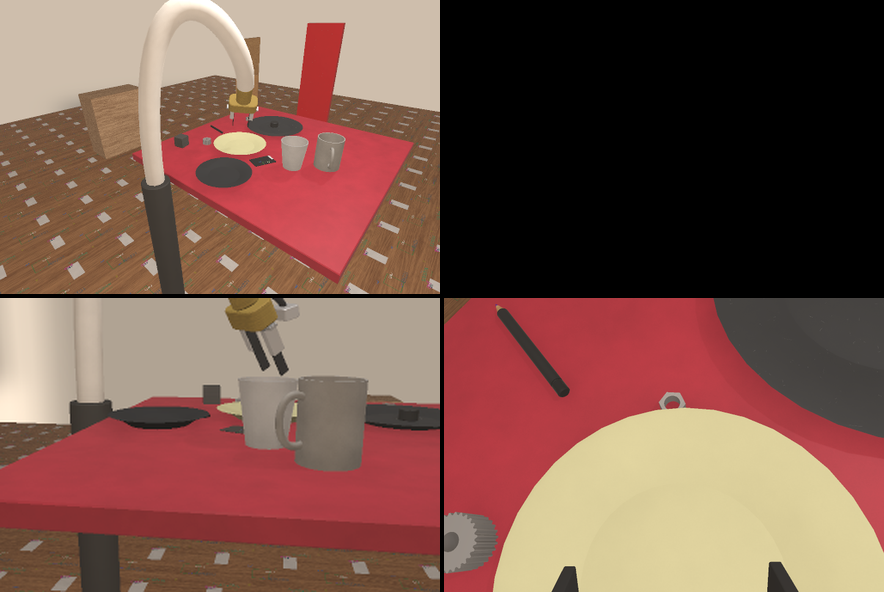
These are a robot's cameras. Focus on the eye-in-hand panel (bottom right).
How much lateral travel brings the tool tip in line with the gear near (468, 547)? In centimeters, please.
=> Maybe 11.9 centimeters left.
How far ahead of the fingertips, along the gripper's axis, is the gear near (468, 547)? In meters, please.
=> Approximately 0.078 meters.
